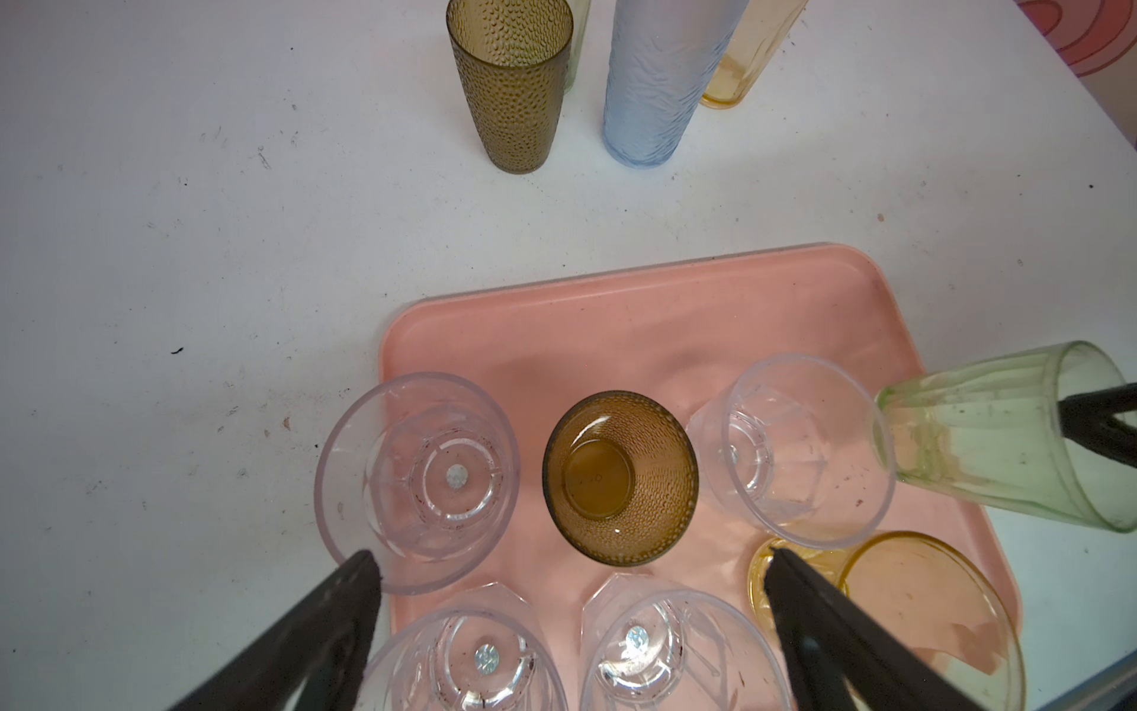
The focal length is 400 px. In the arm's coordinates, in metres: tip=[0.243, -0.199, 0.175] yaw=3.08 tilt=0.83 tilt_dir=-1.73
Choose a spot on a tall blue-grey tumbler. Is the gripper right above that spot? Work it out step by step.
Tall blue-grey tumbler: pixel (669, 35)
Where the gripper would land: (539, 536)
Gap right in the image ≈ 0.065 m
Gap up in the image ≈ 0.256 m
Image right, in the arm's axes = (cos(yaw), sin(yaw)) = (cos(3.08), sin(3.08)) = (-0.998, 0.062)
Image up, in the arm's axes = (-sin(yaw), cos(yaw)) = (-0.062, -0.998)
Move = gap right * image right + gap up * image up = 0.065 * (-0.998, 0.062) + 0.256 * (-0.062, -0.998) = (-0.081, -0.251) m
Target = tip + move = (0.243, -0.199) + (-0.081, -0.251) = (0.162, -0.450) m
Length of the move = sqrt((-0.081)^2 + (-0.251)^2) = 0.264 m
Lined up (within 0.02 m)? 0.264 >= 0.02, so no
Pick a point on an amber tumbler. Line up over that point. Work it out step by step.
Amber tumbler: pixel (622, 470)
Where the gripper would land: (539, 536)
Gap right in the image ≈ 0.052 m
Gap up in the image ≈ 0.036 m
Image right, in the arm's axes = (cos(yaw), sin(yaw)) = (cos(3.08), sin(3.08)) = (-0.998, 0.062)
Image up, in the arm's axes = (-sin(yaw), cos(yaw)) = (-0.062, -0.998)
Move = gap right * image right + gap up * image up = 0.052 * (-0.998, 0.062) + 0.036 * (-0.062, -0.998) = (-0.054, -0.033) m
Target = tip + move = (0.243, -0.199) + (-0.054, -0.033) = (0.189, -0.232) m
Length of the move = sqrt((-0.054)^2 + (-0.033)^2) = 0.063 m
Lined up before the move (within 0.02 m)? 0.063 >= 0.02, so no
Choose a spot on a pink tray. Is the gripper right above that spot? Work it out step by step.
Pink tray: pixel (661, 332)
Where the gripper would land: (539, 536)
Gap right in the image ≈ 0.086 m
Gap up in the image ≈ 0.128 m
Image right, in the arm's axes = (cos(yaw), sin(yaw)) = (cos(3.08), sin(3.08)) = (-0.998, 0.062)
Image up, in the arm's axes = (-sin(yaw), cos(yaw)) = (-0.062, -0.998)
Move = gap right * image right + gap up * image up = 0.086 * (-0.998, 0.062) + 0.128 * (-0.062, -0.998) = (-0.094, -0.122) m
Target = tip + move = (0.243, -0.199) + (-0.094, -0.122) = (0.149, -0.321) m
Length of the move = sqrt((-0.094)^2 + (-0.122)^2) = 0.154 m
Lined up (within 0.02 m)? 0.154 >= 0.02, so no
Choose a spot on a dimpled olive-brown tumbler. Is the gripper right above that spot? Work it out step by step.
Dimpled olive-brown tumbler: pixel (511, 38)
Where the gripper would land: (539, 536)
Gap right in the image ≈ -0.030 m
Gap up in the image ≈ 0.308 m
Image right, in the arm's axes = (cos(yaw), sin(yaw)) = (cos(3.08), sin(3.08)) = (-0.998, 0.062)
Image up, in the arm's axes = (-sin(yaw), cos(yaw)) = (-0.062, -0.998)
Move = gap right * image right + gap up * image up = -0.030 * (-0.998, 0.062) + 0.308 * (-0.062, -0.998) = (0.011, -0.309) m
Target = tip + move = (0.243, -0.199) + (0.011, -0.309) = (0.254, -0.508) m
Length of the move = sqrt(0.011^2 + (-0.309)^2) = 0.309 m
Lined up (within 0.02 m)? 0.309 >= 0.02, so no
